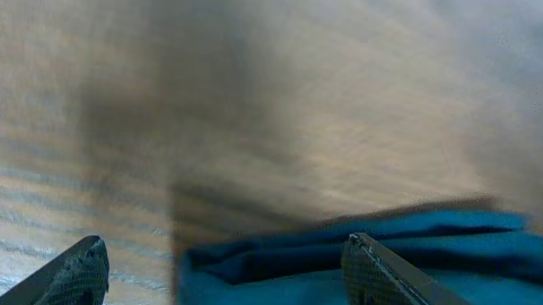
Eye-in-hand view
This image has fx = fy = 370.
Shift needed to aim at the navy cloth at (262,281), excluding any forward motion (millimetres)?
Right 19 millimetres; down 78 millimetres.

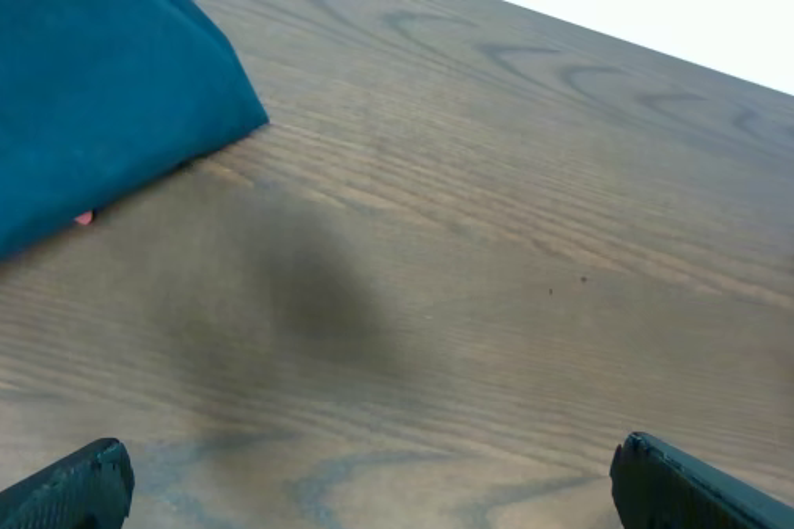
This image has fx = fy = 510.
Shift needed to aim at the navy cloth at (47,99), excluding any forward motion (millimetres)?
Left 194 millimetres; up 39 millimetres.

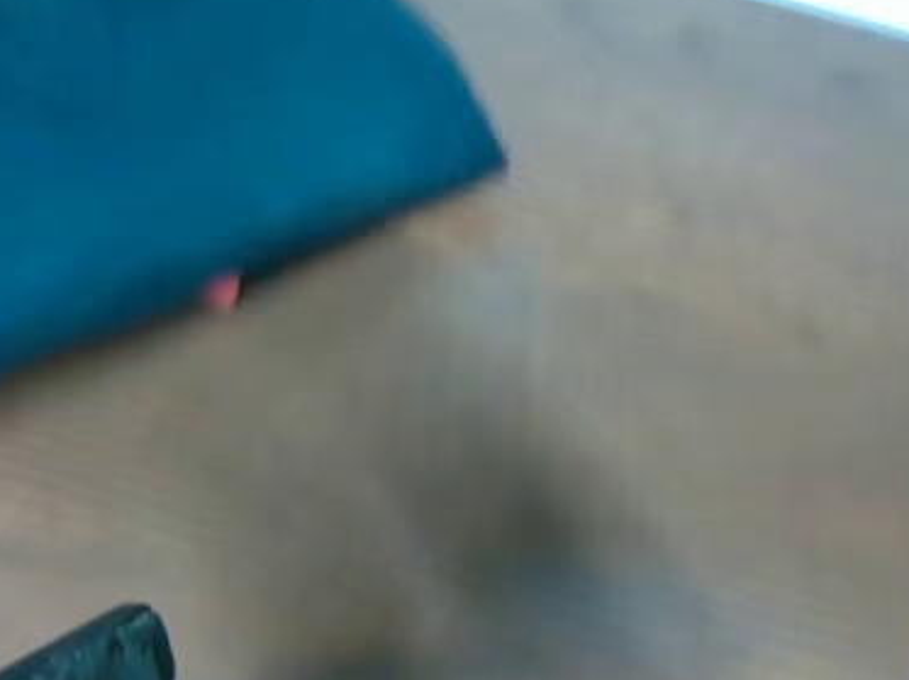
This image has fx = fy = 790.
Shift needed to aim at the navy cloth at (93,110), excluding any forward motion (millimetres)?
Left 167 millimetres; up 29 millimetres.

